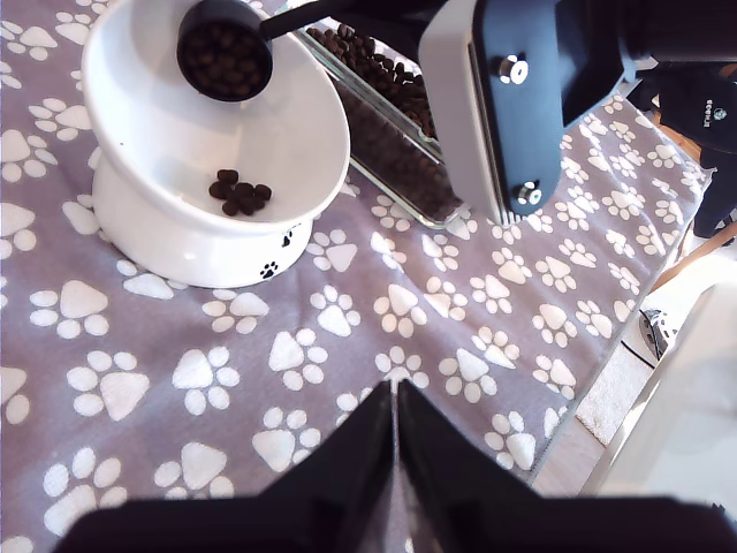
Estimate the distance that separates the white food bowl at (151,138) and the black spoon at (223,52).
56 mm.
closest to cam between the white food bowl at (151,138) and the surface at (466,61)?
The surface at (466,61).
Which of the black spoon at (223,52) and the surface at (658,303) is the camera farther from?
The surface at (658,303).
